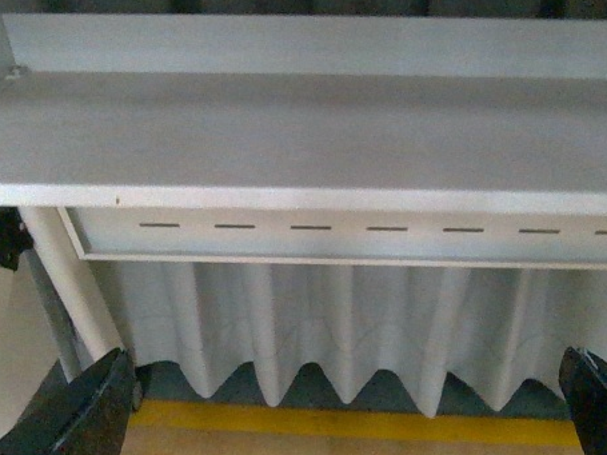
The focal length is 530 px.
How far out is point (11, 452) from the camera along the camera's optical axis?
0.069 meters

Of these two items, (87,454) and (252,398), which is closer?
(87,454)

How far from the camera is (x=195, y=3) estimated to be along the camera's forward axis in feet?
1.936

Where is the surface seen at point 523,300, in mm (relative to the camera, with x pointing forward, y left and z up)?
(710, -293, -98)

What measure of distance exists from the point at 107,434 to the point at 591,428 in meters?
0.081

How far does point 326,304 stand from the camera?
74.2cm

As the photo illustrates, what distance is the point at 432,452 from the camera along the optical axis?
77.6 centimetres

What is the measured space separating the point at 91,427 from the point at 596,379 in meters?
0.082

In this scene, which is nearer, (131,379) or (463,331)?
(131,379)

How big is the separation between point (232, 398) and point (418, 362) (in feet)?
1.017

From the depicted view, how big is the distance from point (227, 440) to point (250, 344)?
14.7 centimetres

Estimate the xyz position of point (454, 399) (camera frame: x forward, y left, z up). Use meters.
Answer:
(0.849, -0.241, -0.276)

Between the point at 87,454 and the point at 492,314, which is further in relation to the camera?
the point at 492,314

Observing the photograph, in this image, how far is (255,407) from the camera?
0.847 meters

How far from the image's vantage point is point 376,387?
85.6 centimetres

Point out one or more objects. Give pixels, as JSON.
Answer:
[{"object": "grey shelf", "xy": [332, 139]}]

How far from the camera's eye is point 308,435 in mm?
801

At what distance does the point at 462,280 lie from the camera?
676 millimetres
